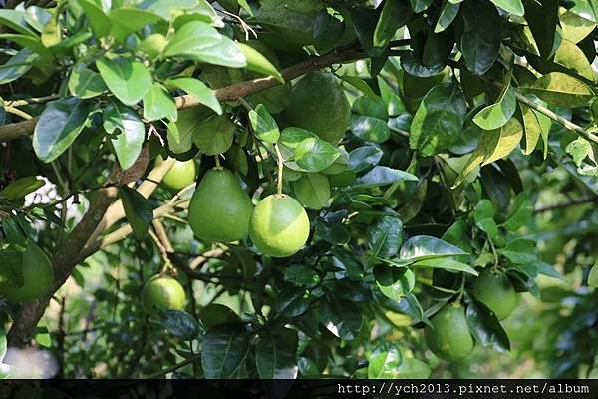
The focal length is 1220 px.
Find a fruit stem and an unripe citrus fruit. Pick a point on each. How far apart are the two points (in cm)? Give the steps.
Fruit stem: pixel (279, 169), depth ≈ 203.4 cm
Unripe citrus fruit: pixel (220, 207), depth ≈ 211.6 cm
Offset across the image ≈ 12.2 cm
Depth offset = 211.6 - 203.4 = 8.2 cm
Distance = √(offset across the image² + depth offset²) = √(12.2² + 8.2²) = 14.7 cm
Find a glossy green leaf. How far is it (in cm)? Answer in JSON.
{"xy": [204, 46], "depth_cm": 170.6}
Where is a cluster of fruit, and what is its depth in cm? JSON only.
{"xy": [455, 319], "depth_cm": 263.0}
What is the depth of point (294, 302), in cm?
255.0
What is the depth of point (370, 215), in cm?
250.6
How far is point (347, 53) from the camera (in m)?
2.12
